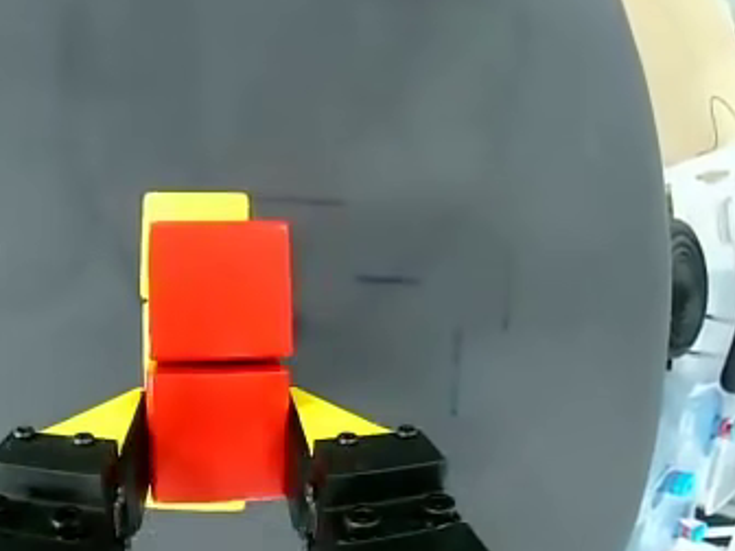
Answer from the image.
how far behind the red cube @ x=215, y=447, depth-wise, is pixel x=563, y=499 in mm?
185 millimetres
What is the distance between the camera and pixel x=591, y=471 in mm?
283 millimetres
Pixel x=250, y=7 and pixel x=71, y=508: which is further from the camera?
Pixel x=250, y=7
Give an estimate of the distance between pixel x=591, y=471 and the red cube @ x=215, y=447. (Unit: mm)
296 millimetres
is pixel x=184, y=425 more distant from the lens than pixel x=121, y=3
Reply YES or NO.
NO
